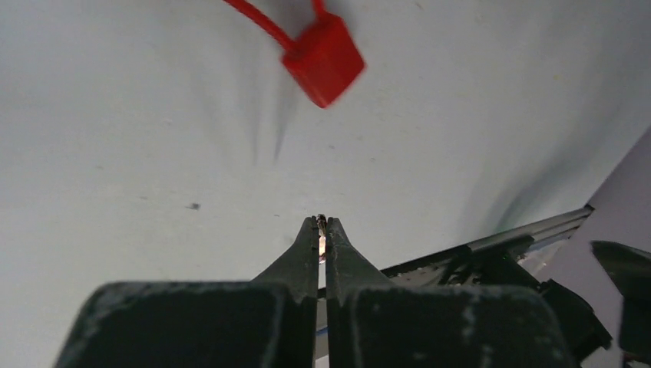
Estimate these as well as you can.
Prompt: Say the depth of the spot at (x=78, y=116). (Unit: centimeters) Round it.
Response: 14

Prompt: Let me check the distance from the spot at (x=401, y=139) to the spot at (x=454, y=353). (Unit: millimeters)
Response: 222

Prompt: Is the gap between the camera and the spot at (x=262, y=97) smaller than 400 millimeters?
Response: yes

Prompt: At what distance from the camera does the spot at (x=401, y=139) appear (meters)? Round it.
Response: 0.24

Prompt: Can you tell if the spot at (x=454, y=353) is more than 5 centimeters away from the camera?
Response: no

